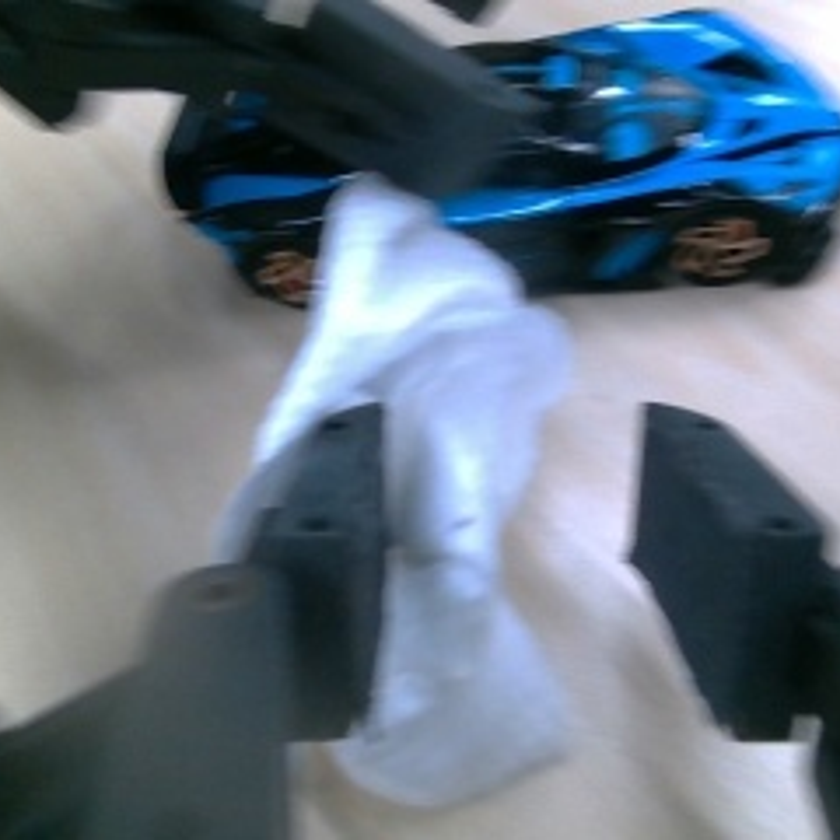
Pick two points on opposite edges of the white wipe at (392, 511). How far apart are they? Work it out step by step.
Actual size ~ 8.6 cm
Opposite edges: (390, 796), (396, 194)
Size in pixels = sqrt((396 - 390)**2 + (796 - 194)**2) = 602 px
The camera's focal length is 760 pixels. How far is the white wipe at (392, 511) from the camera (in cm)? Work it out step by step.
Depth = focal length * actual size / size in pixels = 760 * 8.6 / 602 = 10.9 cm
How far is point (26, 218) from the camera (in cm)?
22.3
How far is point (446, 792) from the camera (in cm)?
9.9
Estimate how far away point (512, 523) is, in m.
0.14
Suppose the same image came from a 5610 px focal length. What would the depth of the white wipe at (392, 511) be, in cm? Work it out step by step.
Depth = focal length * actual size / size in pixels = 5610 * 8.6 / 602 = 80.1 cm
